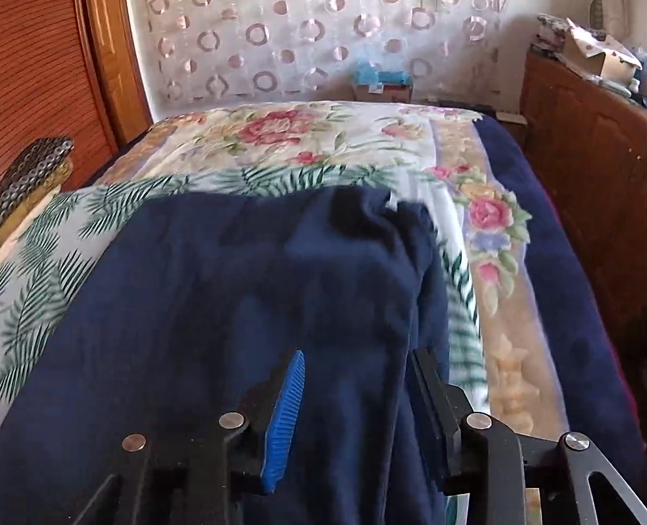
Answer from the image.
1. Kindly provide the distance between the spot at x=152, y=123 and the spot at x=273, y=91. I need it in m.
Close to 0.938 meters.
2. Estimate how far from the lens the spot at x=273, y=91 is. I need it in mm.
The depth is 1928 millimeters.
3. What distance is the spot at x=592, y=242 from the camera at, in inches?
Roughly 41.6 inches.
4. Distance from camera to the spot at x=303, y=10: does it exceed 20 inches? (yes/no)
yes
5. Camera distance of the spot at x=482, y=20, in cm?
It's roughly 136.7 centimeters from the lens.
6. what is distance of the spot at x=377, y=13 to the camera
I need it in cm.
Somewhere near 150.6 centimeters.
